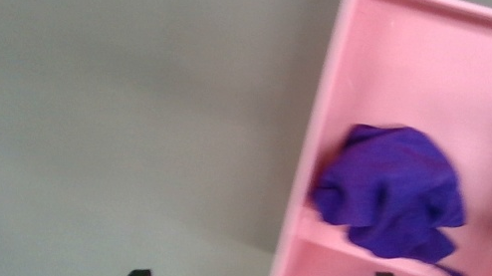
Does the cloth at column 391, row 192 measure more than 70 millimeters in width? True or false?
True
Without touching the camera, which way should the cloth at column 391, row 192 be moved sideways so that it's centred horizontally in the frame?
Left
